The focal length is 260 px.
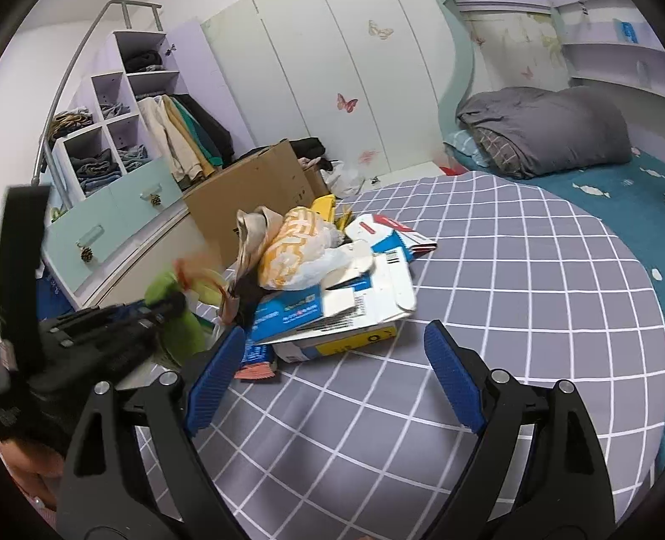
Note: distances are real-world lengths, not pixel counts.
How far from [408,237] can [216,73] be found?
163.5 centimetres

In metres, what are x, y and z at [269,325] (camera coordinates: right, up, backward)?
(-0.043, -0.038, -0.174)

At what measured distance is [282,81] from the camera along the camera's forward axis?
1.212m

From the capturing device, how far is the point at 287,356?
0.195m

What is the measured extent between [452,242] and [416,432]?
0.633 feet

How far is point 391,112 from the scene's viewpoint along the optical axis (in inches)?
50.34

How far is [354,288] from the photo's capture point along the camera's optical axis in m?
0.173

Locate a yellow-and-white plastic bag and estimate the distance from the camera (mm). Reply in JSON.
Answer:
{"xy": [295, 248], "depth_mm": 177}

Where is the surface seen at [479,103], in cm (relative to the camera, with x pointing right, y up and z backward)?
(77.7, 86.6, -99.6)

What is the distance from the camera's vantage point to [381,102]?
1.250 m

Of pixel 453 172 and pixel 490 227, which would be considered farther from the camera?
pixel 453 172

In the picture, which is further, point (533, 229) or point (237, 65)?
point (237, 65)

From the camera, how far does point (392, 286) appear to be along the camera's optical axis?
0.535 ft

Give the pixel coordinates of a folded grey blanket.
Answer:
[544,130]

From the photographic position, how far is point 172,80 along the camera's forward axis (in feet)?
3.623

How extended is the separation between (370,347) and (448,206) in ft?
0.734

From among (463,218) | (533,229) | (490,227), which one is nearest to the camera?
(533,229)

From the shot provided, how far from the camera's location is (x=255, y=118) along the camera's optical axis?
135.6 cm

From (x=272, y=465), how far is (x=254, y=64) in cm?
174.3
